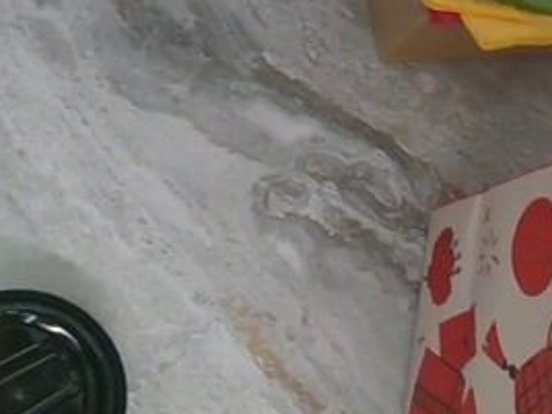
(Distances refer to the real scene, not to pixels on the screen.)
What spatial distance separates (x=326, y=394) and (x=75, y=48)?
0.667 ft

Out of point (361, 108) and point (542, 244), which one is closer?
point (542, 244)

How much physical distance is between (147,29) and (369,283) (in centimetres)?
16.3

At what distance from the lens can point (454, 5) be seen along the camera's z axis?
35.1 centimetres

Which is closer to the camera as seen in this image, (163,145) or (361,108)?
(163,145)

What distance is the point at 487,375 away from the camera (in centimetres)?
32.0

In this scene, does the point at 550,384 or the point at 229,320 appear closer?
the point at 550,384

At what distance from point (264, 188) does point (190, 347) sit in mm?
84

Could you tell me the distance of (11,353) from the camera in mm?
341

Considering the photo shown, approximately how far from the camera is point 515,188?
332 mm

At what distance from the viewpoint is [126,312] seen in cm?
37.1

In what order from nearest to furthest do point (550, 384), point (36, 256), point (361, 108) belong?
point (550, 384) < point (36, 256) < point (361, 108)

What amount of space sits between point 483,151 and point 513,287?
0.129 meters

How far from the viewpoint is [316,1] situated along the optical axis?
1.363ft

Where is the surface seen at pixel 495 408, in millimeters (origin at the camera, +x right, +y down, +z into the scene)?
(84, 78, 307)

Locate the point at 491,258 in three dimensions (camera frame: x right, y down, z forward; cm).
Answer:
(8.9, 2.2, 33.8)

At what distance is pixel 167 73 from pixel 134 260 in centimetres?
9.1

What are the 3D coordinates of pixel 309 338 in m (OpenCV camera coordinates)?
(0.017, 0.064, 0.391)

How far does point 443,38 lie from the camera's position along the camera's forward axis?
38.0 centimetres

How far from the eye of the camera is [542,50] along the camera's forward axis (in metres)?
0.444

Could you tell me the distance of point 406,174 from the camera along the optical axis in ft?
1.361

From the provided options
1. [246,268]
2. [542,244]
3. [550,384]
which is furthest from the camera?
[246,268]

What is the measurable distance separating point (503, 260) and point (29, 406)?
20.9 cm
